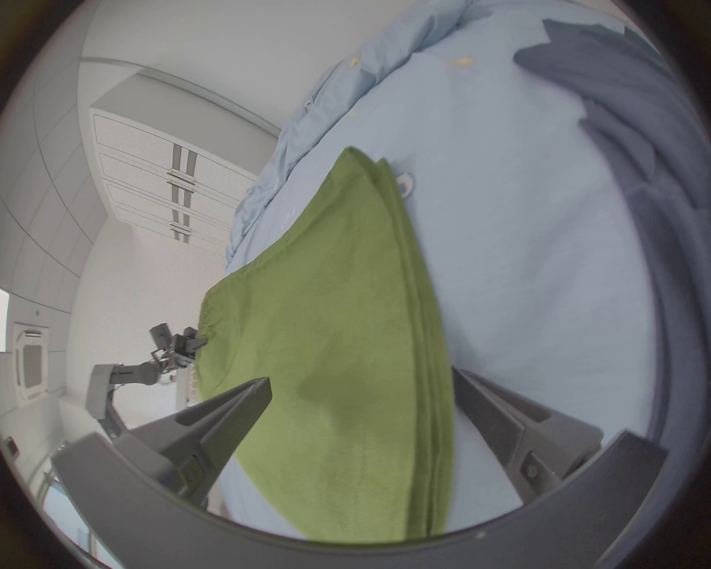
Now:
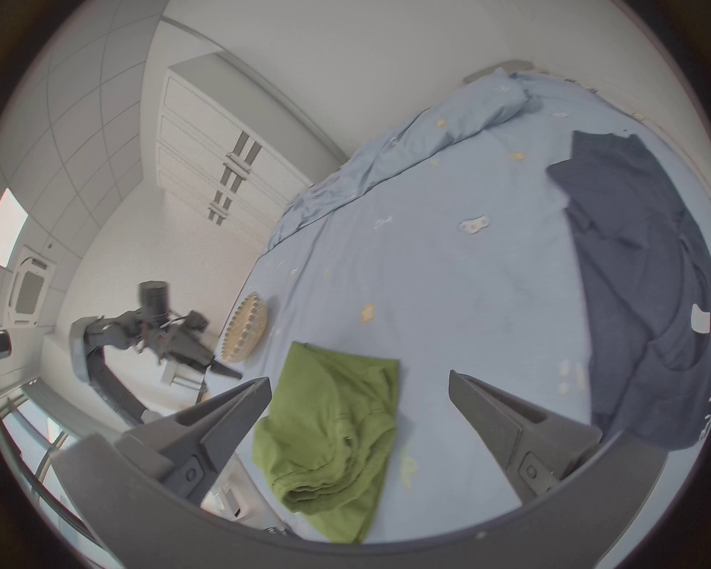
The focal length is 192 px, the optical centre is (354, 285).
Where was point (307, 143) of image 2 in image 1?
[248, 135]
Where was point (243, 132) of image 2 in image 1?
[175, 145]
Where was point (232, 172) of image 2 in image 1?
[179, 188]
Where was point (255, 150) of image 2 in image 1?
[193, 160]
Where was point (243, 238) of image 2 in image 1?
[214, 250]
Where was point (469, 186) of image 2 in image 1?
[386, 128]
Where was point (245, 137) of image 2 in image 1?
[178, 149]
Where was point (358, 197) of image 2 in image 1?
[282, 186]
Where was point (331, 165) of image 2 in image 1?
hidden
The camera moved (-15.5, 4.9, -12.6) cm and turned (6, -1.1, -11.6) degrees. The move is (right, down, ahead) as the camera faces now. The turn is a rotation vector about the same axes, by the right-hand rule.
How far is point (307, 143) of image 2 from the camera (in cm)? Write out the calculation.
Match in image 1: (248, 135)
Lens distortion: too large to triangulate
Estimated depth: about 132.6 cm
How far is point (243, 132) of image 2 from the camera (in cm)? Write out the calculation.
Match in image 1: (175, 145)
Lens distortion: too large to triangulate
Estimated depth: about 99.1 cm
